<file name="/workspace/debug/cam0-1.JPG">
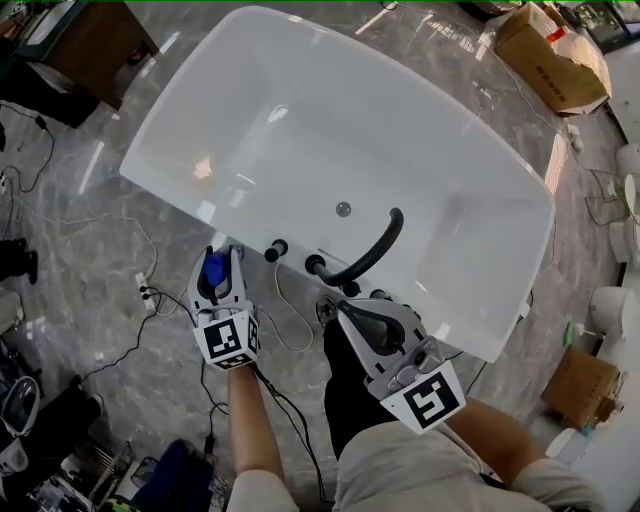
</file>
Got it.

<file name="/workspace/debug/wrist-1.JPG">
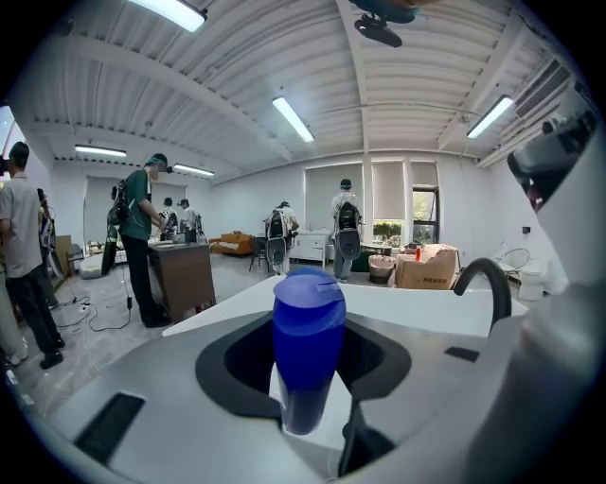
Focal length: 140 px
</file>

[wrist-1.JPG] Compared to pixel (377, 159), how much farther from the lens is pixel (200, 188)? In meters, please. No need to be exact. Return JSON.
{"estimate_m": 2.2}
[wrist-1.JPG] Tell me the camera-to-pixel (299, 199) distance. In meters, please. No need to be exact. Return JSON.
{"estimate_m": 3.9}
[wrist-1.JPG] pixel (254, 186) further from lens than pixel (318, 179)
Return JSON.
{"estimate": true}
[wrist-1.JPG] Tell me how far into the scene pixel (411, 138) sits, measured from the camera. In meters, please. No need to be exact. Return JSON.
{"estimate_m": 2.3}
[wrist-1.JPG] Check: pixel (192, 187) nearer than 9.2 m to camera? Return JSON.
{"estimate": true}
